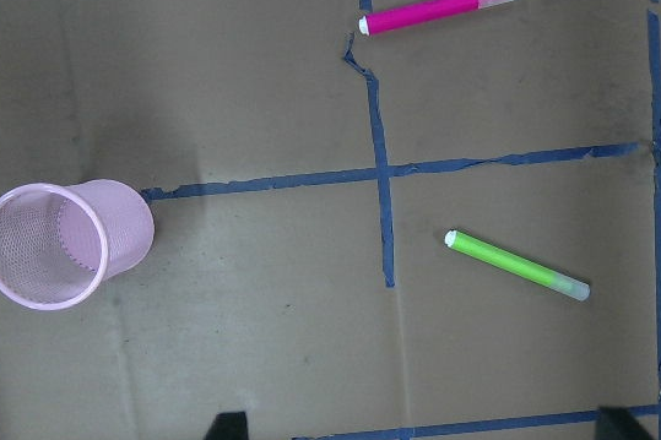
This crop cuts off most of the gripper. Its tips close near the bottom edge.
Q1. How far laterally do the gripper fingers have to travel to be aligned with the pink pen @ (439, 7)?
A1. right 0.038 metres

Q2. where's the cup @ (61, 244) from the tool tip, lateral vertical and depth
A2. left 0.281 metres, up 0.005 metres, forward 0.324 metres

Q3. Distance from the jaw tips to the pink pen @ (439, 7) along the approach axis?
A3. 0.321 metres

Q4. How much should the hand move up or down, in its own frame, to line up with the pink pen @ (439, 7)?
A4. up 0.200 metres

